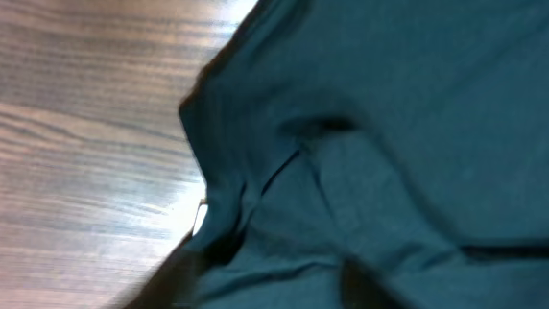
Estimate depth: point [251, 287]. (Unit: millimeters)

245 millimeters or so.

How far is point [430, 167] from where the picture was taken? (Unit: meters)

I'd estimate 0.227 meters.

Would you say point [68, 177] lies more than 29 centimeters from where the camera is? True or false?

False.

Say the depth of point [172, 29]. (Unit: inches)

Depth: 6.2 inches.

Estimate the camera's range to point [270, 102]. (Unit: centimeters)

Its depth is about 18.3 centimeters.

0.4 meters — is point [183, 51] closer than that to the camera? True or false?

True.

